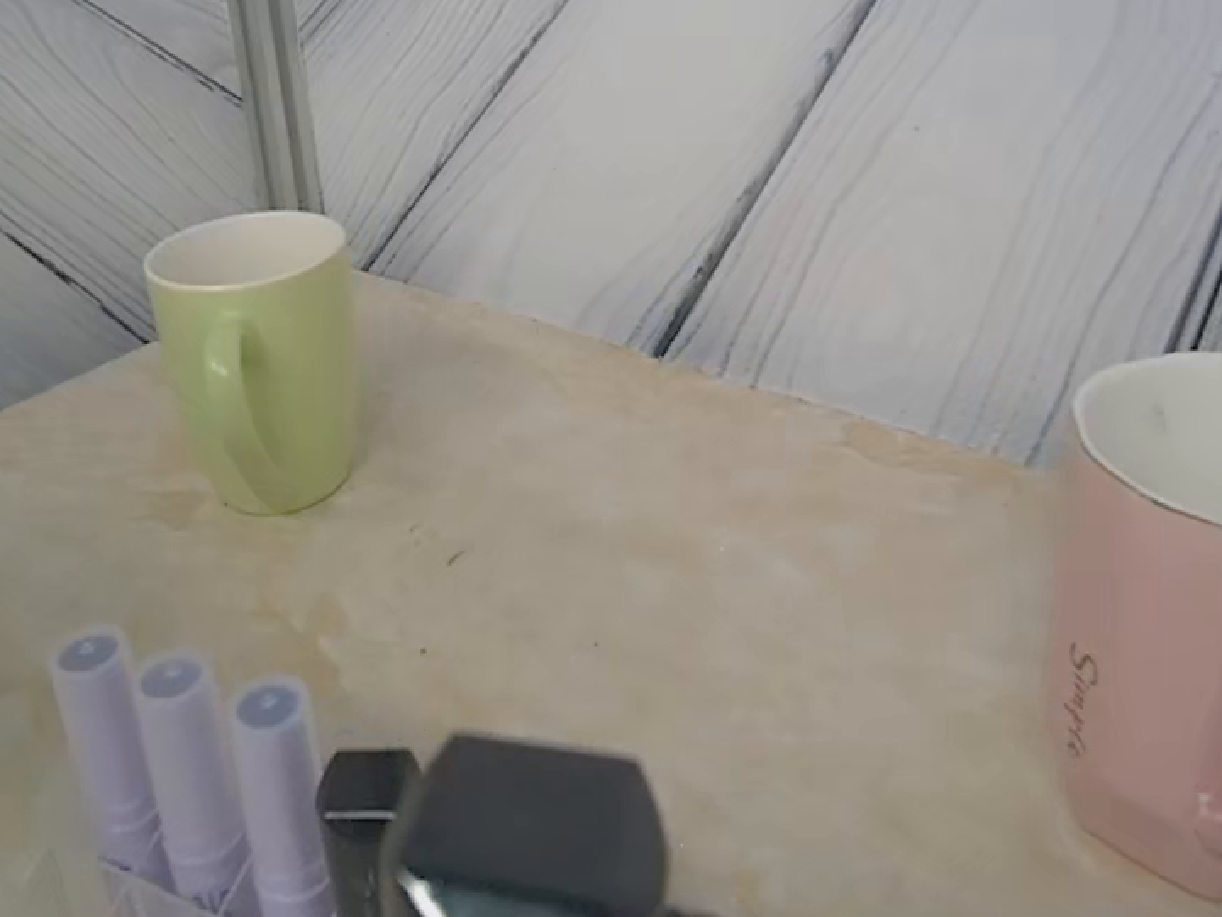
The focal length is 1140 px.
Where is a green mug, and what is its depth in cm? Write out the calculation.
Location: (282, 439)
Opposite edges: (239, 216), (290, 510)
Size in pixels = √((290 - 239)² + (510 - 216)²) = 298 px
True size ≈ 11.5 cm
Depth = focal length · true size / size in pixels = 1140 · 11.5 / 298 = 44.0 cm
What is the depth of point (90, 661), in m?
0.243
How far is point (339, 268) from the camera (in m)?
0.435
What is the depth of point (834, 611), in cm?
37.7
